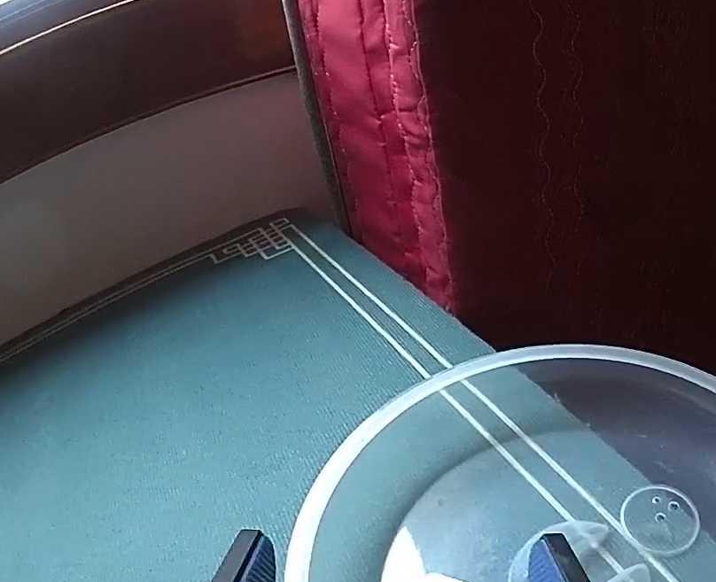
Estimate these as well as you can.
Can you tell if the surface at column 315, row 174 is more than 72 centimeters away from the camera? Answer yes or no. no
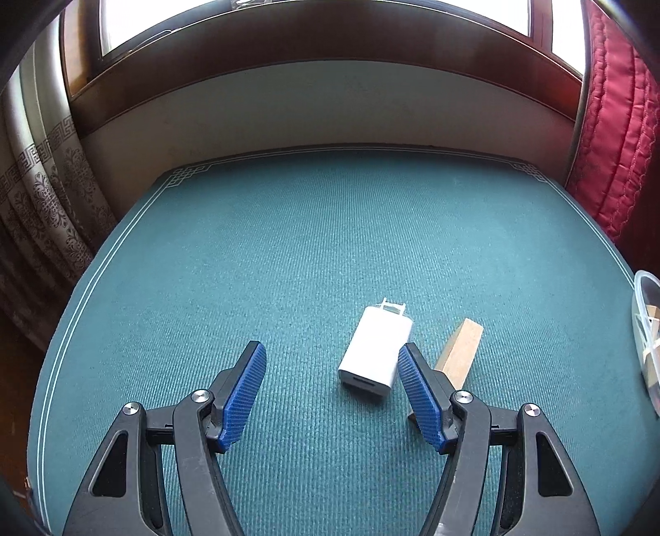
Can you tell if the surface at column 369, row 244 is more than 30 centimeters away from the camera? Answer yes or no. no
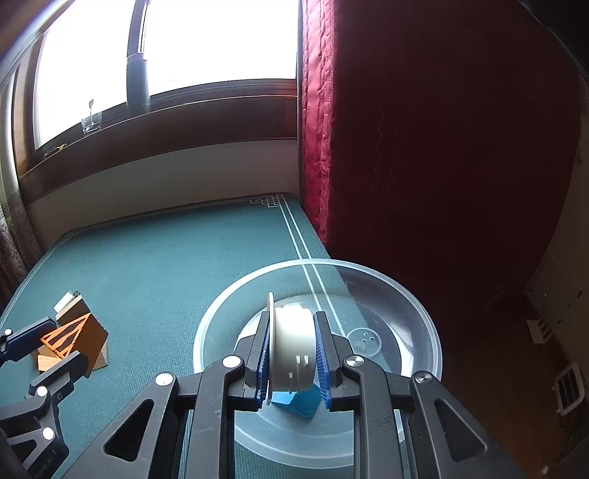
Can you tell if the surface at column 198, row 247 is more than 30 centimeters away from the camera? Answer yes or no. yes
